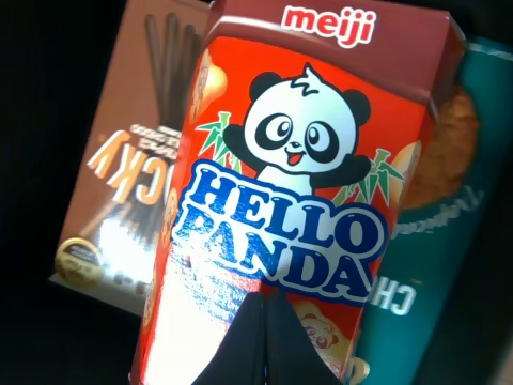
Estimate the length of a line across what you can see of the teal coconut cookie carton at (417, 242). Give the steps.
Real span ≈ 13.1 cm
Edges: (366, 363), (502, 46)
Span in pixels = sqrt((502 - 366)^2 + (363 - 46)^2) = 345 px
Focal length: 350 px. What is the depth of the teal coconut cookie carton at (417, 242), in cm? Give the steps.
Distance from the camera = focal length * real span / span in pixels = 350 * 13.1 / 345 = 13.3 cm
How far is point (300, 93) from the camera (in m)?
0.103
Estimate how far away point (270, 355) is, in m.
0.062
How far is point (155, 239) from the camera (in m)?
0.159
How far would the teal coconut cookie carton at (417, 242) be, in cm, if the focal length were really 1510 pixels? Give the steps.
Distance from the camera = focal length * real span / span in pixels = 1510 * 13.1 / 345 = 57.3 cm
